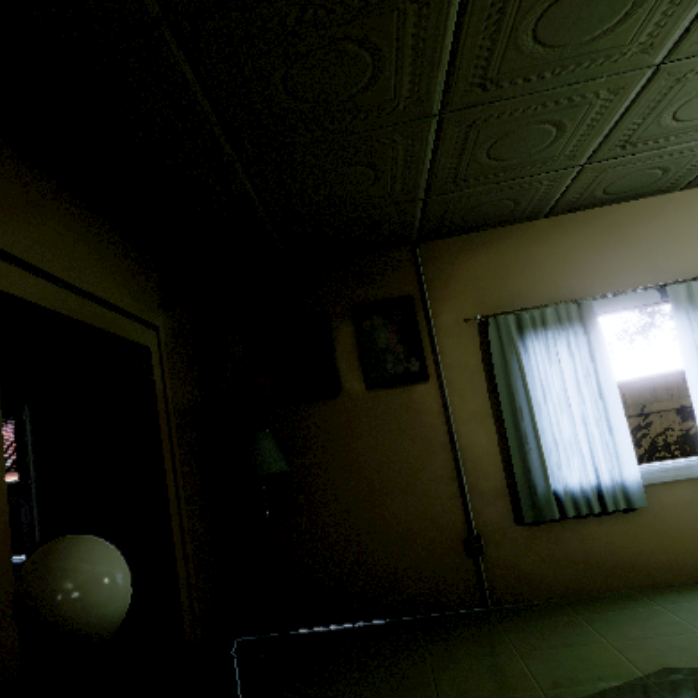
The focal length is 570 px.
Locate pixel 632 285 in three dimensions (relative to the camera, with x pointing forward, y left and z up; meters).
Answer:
(4.57, -2.12, 0.47)

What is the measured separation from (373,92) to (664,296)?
3101 millimetres

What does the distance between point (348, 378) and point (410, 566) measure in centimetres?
149

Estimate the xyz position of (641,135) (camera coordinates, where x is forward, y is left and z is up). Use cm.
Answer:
(352, -168, 124)

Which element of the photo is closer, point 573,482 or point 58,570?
point 58,570

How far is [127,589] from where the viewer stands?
4.93 ft

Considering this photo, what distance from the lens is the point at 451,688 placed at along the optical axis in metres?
3.04

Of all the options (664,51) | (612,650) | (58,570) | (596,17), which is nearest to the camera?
(58,570)

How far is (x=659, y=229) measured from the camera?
463cm

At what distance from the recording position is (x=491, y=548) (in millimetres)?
4332

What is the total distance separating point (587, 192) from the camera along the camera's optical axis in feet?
14.1

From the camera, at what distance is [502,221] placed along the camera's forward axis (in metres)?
4.55

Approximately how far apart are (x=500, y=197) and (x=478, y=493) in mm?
2143

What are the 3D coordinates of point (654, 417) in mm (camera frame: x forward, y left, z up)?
(9105, -4540, -1049)

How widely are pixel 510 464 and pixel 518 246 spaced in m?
1.69

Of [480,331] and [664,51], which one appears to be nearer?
[664,51]

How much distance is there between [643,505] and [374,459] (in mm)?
1907

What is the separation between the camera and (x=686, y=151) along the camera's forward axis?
3.90m

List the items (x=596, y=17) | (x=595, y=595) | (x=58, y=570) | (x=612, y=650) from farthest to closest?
1. (x=595, y=595)
2. (x=612, y=650)
3. (x=596, y=17)
4. (x=58, y=570)

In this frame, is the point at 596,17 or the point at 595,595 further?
the point at 595,595

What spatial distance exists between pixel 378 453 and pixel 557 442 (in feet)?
4.30

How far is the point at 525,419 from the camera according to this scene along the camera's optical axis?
4.40 meters

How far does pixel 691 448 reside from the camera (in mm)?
9015
